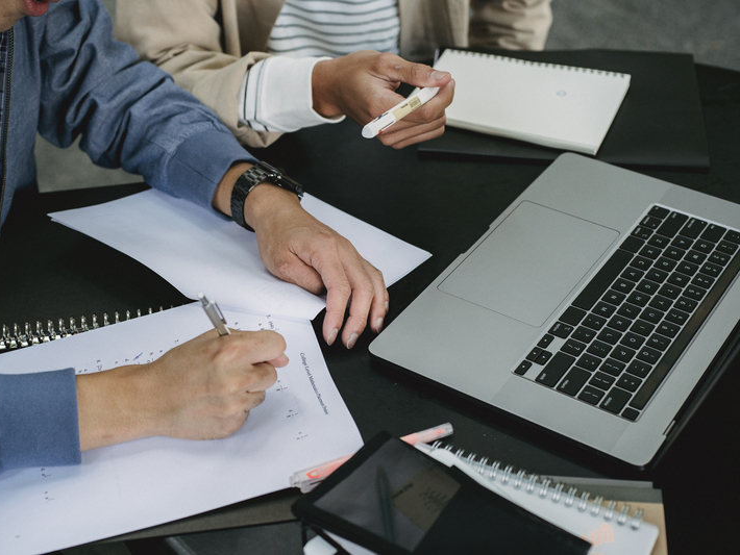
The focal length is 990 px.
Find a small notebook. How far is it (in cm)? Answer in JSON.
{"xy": [534, 100], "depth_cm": 107.7}
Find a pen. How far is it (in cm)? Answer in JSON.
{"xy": [330, 467], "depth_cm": 72.8}
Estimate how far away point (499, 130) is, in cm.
104.5
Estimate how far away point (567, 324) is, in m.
0.818
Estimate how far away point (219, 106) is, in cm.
106.7
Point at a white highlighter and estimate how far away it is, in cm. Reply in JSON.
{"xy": [398, 111], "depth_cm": 93.0}
